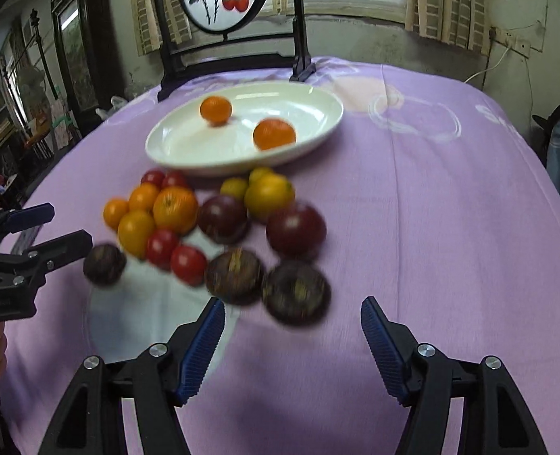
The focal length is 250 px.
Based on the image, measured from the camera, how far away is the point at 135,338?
0.485 feet

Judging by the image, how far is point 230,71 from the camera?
0.50 m

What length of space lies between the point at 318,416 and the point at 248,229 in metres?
0.15

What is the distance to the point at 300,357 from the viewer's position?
0.13 m

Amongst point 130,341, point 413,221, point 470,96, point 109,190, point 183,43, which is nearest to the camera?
point 130,341

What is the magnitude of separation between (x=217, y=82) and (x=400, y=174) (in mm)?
461

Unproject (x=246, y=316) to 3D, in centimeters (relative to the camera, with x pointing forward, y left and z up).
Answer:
(15.5, 2.2, -5.8)

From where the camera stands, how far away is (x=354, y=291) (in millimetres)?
157

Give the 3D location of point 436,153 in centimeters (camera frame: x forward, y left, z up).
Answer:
(24.0, -18.2, 8.9)

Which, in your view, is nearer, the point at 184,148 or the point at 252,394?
the point at 252,394

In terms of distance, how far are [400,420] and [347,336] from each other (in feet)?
0.21

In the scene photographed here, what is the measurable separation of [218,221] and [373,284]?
0.388ft

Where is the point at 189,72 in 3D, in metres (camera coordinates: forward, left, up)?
(0.504, 0.232, 0.390)

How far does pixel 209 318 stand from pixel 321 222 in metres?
0.10

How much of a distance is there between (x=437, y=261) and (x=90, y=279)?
0.949 feet

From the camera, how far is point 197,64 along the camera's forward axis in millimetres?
489

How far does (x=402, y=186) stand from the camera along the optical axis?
21.4 cm

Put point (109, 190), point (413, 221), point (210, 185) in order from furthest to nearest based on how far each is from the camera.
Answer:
point (109, 190) > point (210, 185) > point (413, 221)

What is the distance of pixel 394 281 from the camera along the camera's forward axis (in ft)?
0.51

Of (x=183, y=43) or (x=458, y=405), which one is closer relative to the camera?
(x=458, y=405)

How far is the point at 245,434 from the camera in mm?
104

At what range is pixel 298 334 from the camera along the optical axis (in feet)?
0.47

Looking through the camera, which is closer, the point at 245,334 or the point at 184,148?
the point at 245,334
